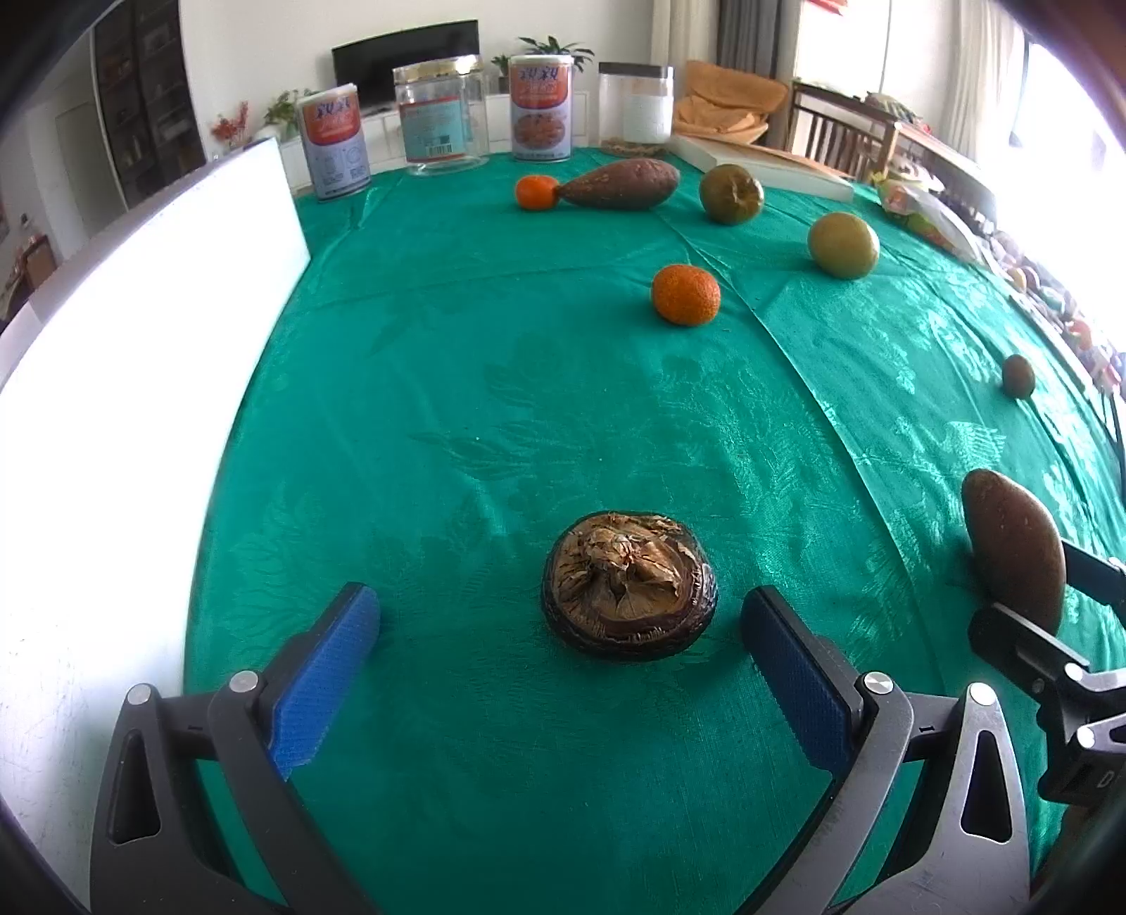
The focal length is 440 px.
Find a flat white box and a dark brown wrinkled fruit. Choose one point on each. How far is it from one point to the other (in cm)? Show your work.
Flat white box: pixel (768, 169), depth ~ 34.6 cm
Dark brown wrinkled fruit: pixel (629, 593), depth ~ 9.3 cm
Difference across the image ~ 40.4 cm
Depth difference = 34.6 - 9.3 = 25.3 cm
Distance = sqrt(difference across the image**2 + depth difference**2) = sqrt(40.4**2 + 25.3**2) = 47.7 cm
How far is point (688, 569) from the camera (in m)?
0.097
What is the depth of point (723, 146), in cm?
37.2
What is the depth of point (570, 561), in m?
0.100
